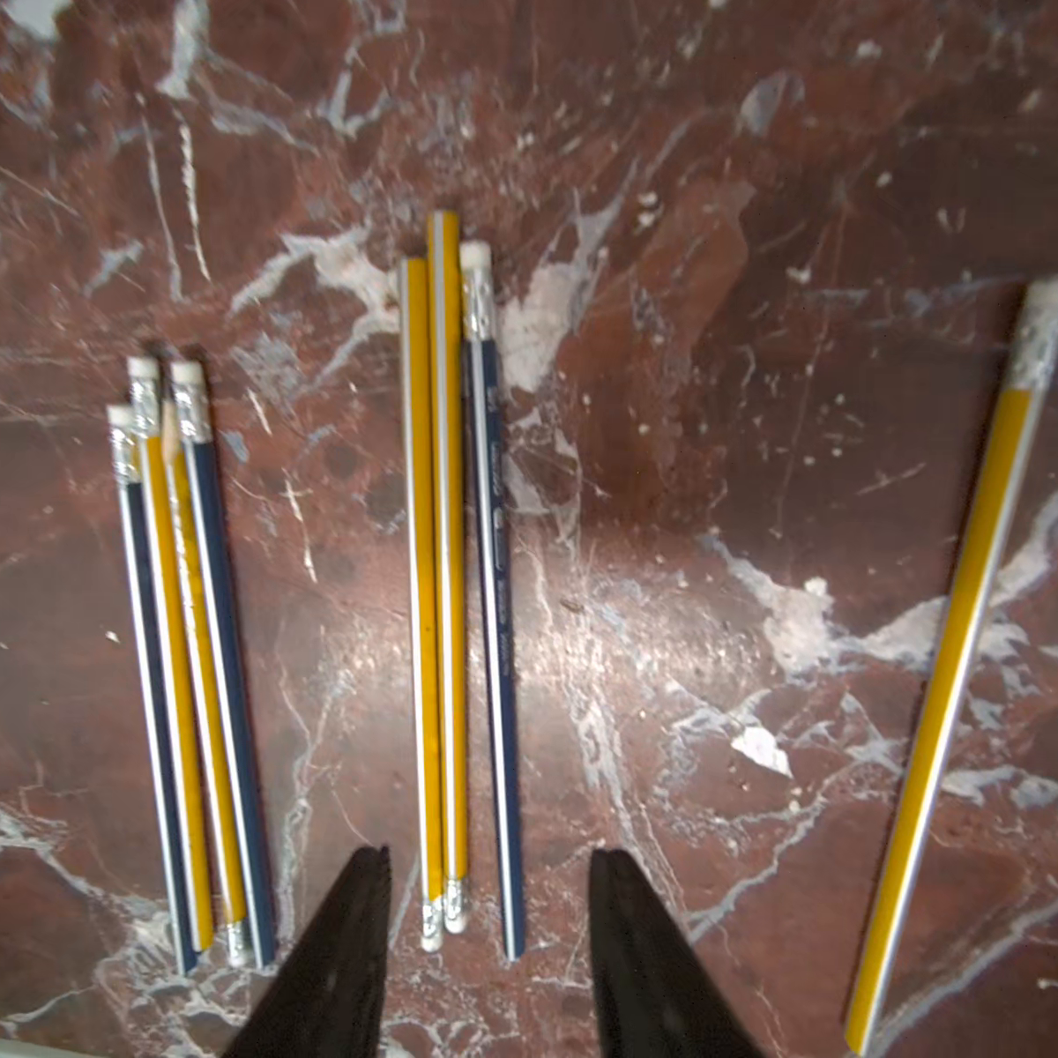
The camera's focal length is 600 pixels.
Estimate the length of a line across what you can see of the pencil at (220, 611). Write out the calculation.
Physical size ≈ 19.0 cm
Edges: (187, 360), (268, 965)
Size in the image = √((268 - 187)² + (965 - 360)²) = 610 px
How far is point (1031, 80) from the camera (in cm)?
11.1
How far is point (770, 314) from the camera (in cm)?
12.9
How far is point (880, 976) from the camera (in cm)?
16.2
